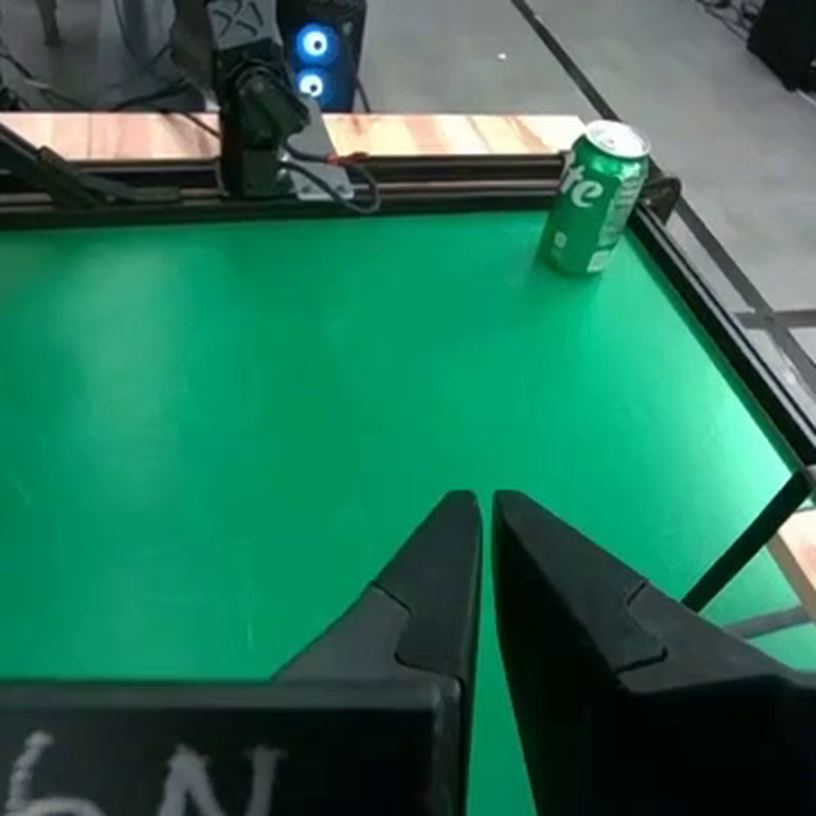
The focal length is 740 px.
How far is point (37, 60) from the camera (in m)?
2.29
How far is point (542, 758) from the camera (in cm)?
8.1
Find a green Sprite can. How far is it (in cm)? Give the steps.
Location: (606, 171)
Edges: (571, 272), (623, 122)
Size in the image = √((623 - 571)² + (272 - 122)²) = 159 px
Real size ≈ 12.9 cm
Distance = focal length × real size / size in the image = 740 × 12.9 / 159 = 60.0 cm
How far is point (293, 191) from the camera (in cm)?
64.6
